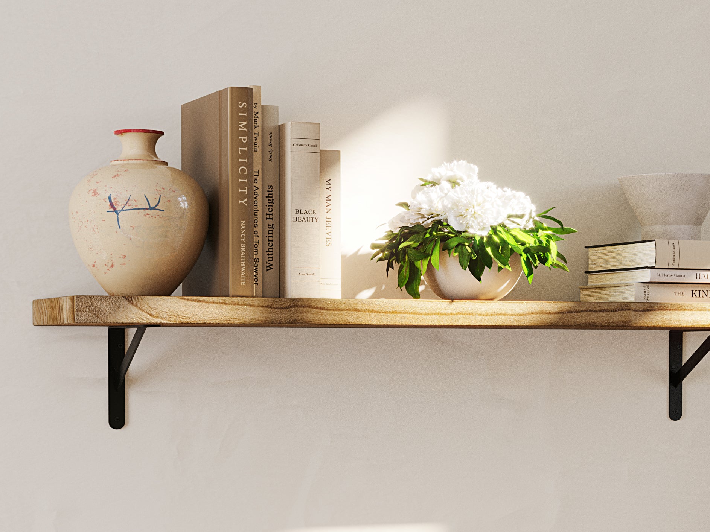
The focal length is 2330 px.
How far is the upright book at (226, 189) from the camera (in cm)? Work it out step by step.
Opposite edges: (225, 88), (225, 297)
Real size: about 25.0 cm
Apparent size = 297 - 88 = 209 px
Depth = focal length * real size / apparent size = 2330 * 25.0 / 209 = 278.7 cm
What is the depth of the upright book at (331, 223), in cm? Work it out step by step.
Opposite edges: (330, 150), (330, 298)
Real size: about 18.2 cm
Apparent size = 298 - 150 = 148 px
Depth = focal length * real size / apparent size = 2330 * 18.2 / 148 = 286.5 cm
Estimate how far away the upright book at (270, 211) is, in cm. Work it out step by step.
Opposite edges: (270, 105), (269, 297)
Real size: about 23.2 cm
Apparent size = sqrt((270 - 269)^2 + (297 - 105)^2) = 192 px
Depth = focal length * real size / apparent size = 2330 * 23.2 / 192 = 281.5 cm
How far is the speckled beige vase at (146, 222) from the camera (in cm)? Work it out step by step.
Opposite edges: (138, 128), (138, 295)
Real size: about 19.7 cm
Apparent size = 295 - 128 = 167 px
Depth = focal length * real size / apparent size = 2330 * 19.7 / 167 = 274.9 cm
